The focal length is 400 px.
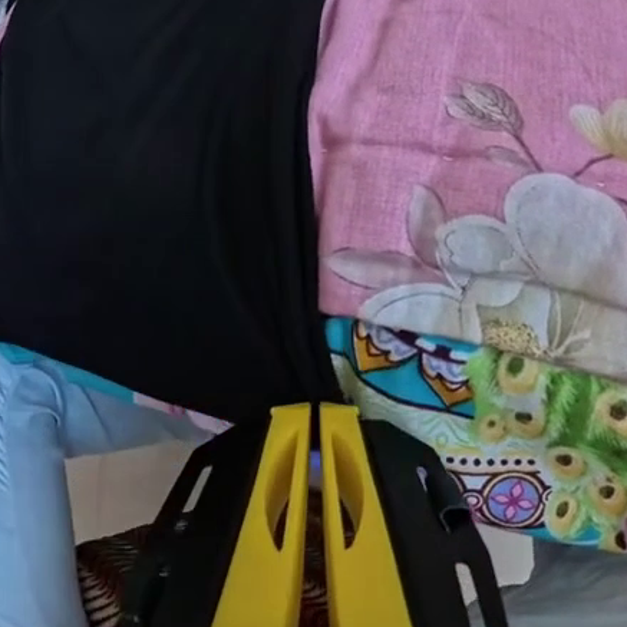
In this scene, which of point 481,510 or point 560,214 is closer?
point 560,214

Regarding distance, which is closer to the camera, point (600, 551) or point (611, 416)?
point (611, 416)

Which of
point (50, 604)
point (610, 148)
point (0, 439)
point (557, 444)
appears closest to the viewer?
point (610, 148)

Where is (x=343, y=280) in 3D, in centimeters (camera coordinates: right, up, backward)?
(1.1, 1.2, -14.8)

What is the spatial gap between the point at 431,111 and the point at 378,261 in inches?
2.31

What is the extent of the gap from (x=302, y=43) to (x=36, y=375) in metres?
0.399

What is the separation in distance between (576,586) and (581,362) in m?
0.125

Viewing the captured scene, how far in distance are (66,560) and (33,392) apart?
18.2 cm

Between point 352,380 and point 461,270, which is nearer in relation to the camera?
point 461,270

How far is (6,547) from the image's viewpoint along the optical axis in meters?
0.223

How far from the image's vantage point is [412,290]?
139 mm

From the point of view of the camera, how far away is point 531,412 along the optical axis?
0.435 ft

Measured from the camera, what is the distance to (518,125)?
0.398ft

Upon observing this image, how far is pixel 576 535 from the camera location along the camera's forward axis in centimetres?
14.2

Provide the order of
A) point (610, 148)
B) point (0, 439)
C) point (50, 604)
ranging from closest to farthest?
point (610, 148) → point (50, 604) → point (0, 439)

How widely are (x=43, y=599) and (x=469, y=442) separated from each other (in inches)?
12.54

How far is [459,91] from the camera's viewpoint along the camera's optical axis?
13.3cm

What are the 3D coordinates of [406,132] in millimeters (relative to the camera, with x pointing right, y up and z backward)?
(32, 65, -138)

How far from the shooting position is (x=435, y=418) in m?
0.150

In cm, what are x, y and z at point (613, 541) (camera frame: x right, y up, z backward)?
(14.1, -9.6, -13.4)

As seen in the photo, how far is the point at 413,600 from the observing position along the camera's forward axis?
5.6cm

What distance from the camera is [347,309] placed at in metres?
0.148

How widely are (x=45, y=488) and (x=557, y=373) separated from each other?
1.299 feet
